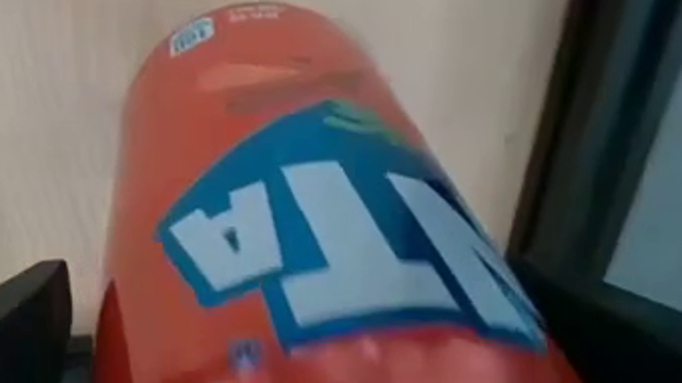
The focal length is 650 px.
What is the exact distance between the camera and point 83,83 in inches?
6.61

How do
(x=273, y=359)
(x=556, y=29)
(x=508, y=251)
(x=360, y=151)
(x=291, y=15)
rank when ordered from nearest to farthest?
1. (x=273, y=359)
2. (x=360, y=151)
3. (x=291, y=15)
4. (x=556, y=29)
5. (x=508, y=251)

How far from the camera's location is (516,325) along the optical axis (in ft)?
0.27

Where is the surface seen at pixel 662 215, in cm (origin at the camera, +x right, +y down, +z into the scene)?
(11.2, 0.8, 25.6)

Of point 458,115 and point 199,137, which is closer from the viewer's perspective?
point 199,137

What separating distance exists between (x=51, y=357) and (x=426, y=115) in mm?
134

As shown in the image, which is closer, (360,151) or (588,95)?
(360,151)

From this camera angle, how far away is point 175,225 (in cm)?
9.1

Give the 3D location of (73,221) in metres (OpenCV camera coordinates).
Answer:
(-0.083, 0.009, 0.192)

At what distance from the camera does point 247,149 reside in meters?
0.10

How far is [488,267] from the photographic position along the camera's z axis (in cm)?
9.0

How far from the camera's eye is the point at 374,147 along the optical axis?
103mm

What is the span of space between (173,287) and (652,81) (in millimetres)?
149

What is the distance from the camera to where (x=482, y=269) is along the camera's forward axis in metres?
0.09

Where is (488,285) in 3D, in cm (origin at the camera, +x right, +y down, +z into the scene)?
(1.8, 1.2, 8.5)

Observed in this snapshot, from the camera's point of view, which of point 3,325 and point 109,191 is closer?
point 3,325

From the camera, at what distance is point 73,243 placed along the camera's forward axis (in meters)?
0.20

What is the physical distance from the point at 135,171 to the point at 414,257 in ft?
0.18

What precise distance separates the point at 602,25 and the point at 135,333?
14.7 centimetres

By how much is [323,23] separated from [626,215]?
0.12 metres

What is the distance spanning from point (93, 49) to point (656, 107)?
0.15m

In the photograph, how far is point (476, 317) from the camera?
3.08 inches

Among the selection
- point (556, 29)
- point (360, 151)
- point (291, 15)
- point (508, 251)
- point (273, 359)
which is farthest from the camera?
point (508, 251)
